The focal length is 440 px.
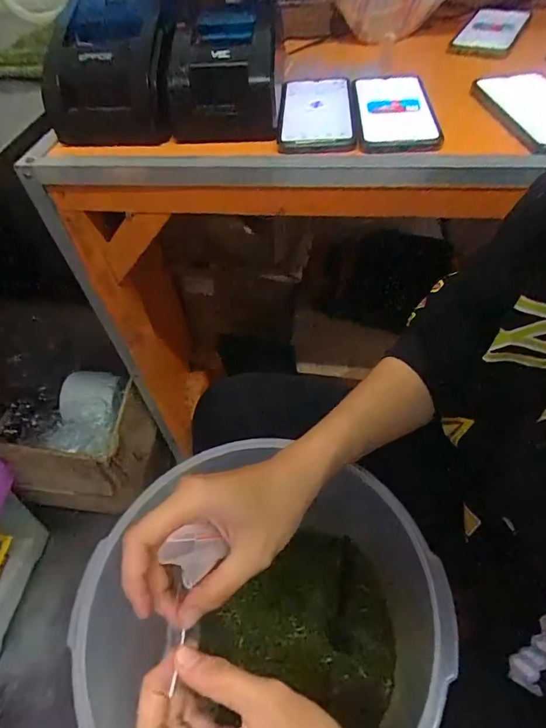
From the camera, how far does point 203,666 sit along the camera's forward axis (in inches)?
9.40

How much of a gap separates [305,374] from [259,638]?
51.8 cm

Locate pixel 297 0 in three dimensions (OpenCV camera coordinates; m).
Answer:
(0.034, -0.511, 0.621)

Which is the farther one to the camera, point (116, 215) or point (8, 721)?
point (8, 721)

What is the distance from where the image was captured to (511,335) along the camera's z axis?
0.293 m

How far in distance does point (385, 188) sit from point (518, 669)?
1.363ft

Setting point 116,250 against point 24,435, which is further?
point 24,435

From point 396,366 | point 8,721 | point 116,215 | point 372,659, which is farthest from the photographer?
point 8,721

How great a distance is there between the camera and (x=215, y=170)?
44.3 cm

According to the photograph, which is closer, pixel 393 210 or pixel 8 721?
pixel 393 210

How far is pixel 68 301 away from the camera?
0.918 meters

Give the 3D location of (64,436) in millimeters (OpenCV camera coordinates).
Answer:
(-432, 151, 912)

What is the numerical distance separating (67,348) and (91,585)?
30.71 inches

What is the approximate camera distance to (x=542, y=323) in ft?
0.895

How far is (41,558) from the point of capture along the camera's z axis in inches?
36.35

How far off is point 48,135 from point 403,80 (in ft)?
1.377

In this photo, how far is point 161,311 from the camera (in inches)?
27.81

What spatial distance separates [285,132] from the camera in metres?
0.448

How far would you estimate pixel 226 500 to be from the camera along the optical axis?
0.857 ft

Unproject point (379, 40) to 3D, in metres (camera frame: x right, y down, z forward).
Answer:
(0.152, -0.462, 0.629)

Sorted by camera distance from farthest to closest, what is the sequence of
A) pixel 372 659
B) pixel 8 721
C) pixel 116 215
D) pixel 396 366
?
1. pixel 8 721
2. pixel 116 215
3. pixel 372 659
4. pixel 396 366

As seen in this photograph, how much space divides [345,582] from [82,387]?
0.711 metres

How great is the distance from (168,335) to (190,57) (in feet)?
1.353
